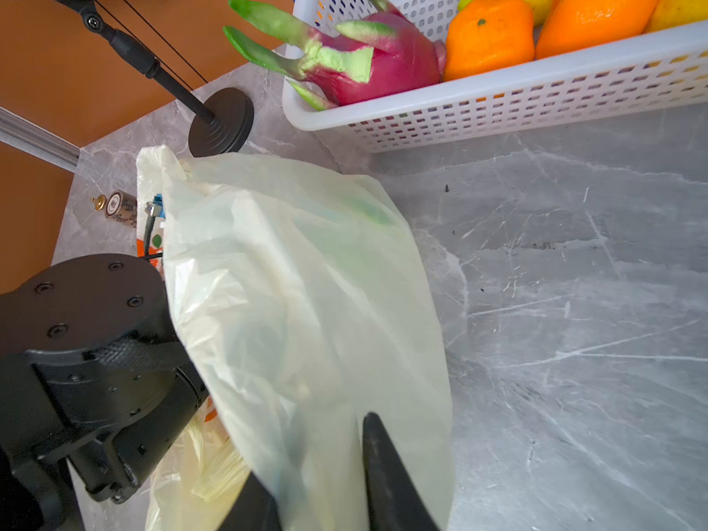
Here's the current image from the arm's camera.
What's the depth of the basket near (514,101) in this frame? Roughly is fine. Answer: Maybe 22 cm.
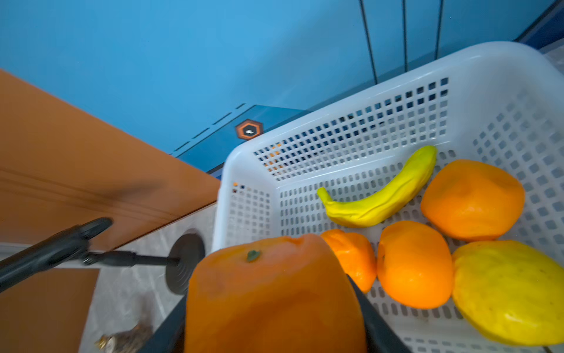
What's the depth of the banana near (381,196) in this frame? Roughly is fine. Answer: Maybe 24 cm.
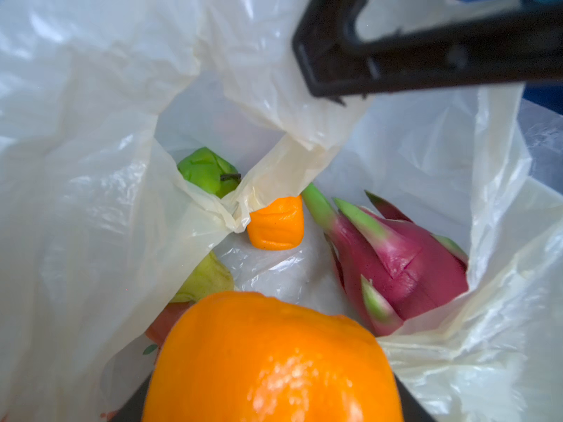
What's the depth of the pink dragon fruit near (400,263) in this frame? Roughly is fine. Answer: Maybe 16 cm.
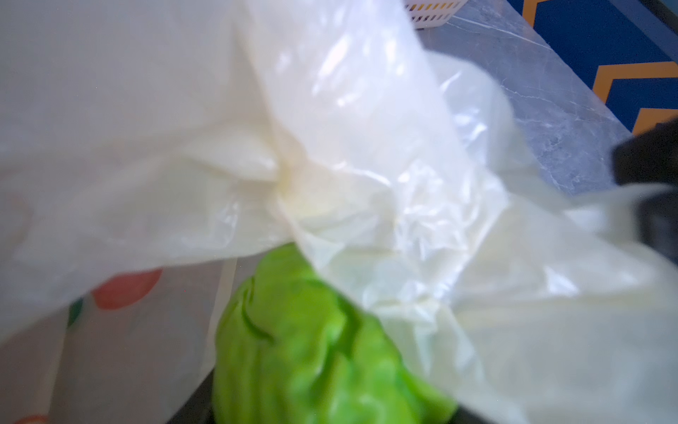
What's the depth of the spot at (605,165) in this frame? Roughly is fine. Answer: Maybe 28 cm.
